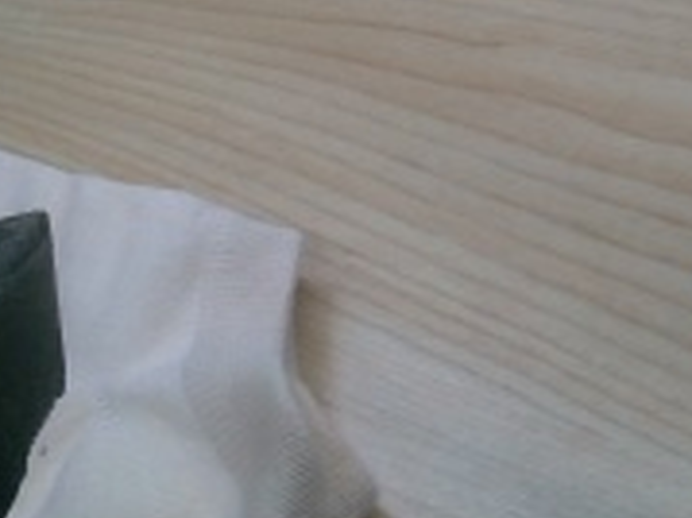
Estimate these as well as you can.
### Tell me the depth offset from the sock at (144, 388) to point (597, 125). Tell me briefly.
About 0.034 metres further away.

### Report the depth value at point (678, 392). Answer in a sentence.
That's 0.143 metres.

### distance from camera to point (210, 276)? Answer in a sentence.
I'd say 0.160 metres.

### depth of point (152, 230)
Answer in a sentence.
I'd estimate 0.165 metres.

